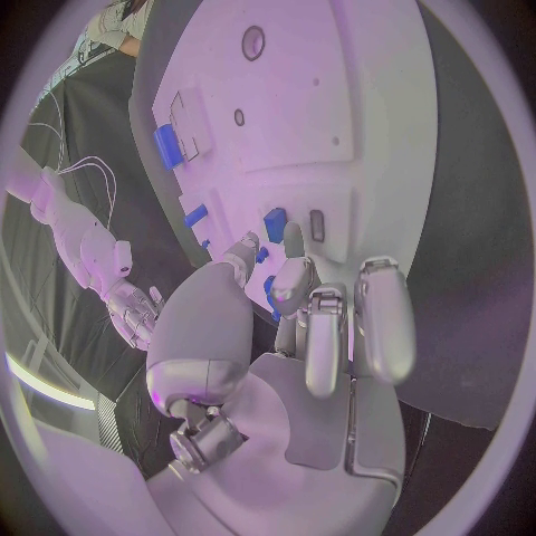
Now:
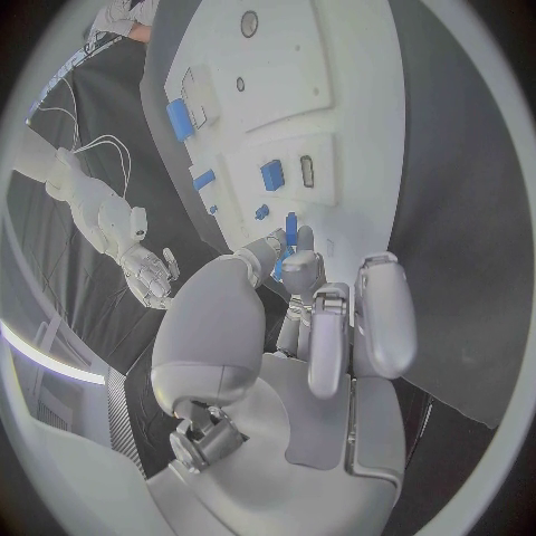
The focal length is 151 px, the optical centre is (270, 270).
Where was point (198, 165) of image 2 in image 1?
[188, 198]
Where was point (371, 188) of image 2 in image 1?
[386, 247]
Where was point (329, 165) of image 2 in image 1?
[344, 224]
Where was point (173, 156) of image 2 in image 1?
[162, 183]
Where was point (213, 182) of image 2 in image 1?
[206, 218]
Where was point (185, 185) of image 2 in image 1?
[175, 213]
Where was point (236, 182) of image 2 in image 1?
[231, 221]
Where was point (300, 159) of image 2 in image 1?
[310, 212]
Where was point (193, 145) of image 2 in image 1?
[183, 175]
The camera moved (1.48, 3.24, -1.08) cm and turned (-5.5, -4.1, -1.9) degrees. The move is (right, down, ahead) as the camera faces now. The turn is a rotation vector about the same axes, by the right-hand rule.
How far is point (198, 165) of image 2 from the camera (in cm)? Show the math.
Match in image 1: (188, 198)
Lens distortion: too large to triangulate
Depth ~ 25.7 cm
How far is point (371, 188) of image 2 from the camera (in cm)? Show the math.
Match in image 1: (386, 247)
Lens distortion: too large to triangulate
Depth ~ 9.6 cm
